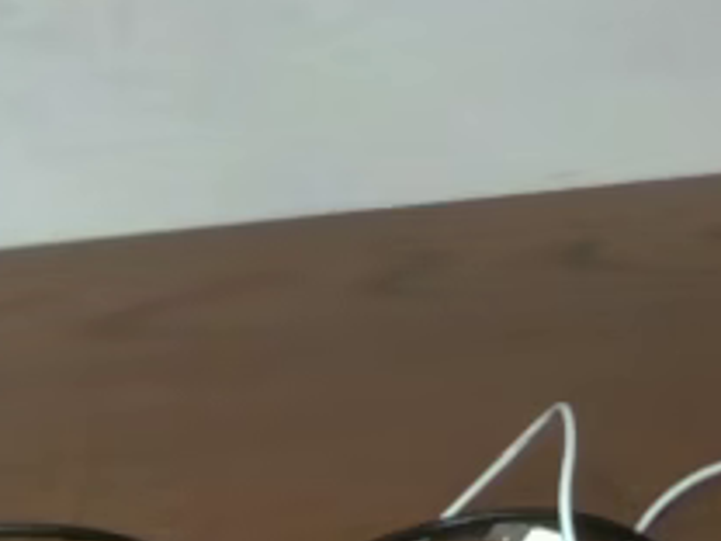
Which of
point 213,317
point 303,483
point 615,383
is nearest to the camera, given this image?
point 303,483

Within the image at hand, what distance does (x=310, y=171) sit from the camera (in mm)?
610

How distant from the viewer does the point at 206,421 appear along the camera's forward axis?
17.57 inches

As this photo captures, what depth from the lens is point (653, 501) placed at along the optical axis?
37.2cm

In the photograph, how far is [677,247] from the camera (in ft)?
1.77

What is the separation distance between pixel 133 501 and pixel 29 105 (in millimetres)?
269

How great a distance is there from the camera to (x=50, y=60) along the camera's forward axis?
1.917 ft

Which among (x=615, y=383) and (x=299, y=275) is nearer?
(x=615, y=383)

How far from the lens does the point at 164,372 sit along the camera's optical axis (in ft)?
1.59

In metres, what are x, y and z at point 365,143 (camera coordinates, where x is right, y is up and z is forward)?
(0.003, 0.065, 0.604)

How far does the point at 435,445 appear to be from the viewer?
1.361ft

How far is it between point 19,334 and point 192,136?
141 millimetres

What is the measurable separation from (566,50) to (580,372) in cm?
20.4

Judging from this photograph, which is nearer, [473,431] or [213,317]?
[473,431]

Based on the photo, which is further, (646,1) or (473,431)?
(646,1)

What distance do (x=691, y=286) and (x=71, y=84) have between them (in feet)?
1.06

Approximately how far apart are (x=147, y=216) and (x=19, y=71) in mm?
98

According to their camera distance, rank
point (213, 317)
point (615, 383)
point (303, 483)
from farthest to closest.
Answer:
point (213, 317)
point (615, 383)
point (303, 483)

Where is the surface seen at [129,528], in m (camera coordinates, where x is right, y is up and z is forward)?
(-0.081, -0.091, 0.389)

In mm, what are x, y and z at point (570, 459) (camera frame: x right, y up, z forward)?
(75, -68, 398)

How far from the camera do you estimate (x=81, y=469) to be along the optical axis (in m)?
0.42

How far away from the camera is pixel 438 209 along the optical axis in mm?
608

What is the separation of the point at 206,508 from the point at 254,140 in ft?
0.84
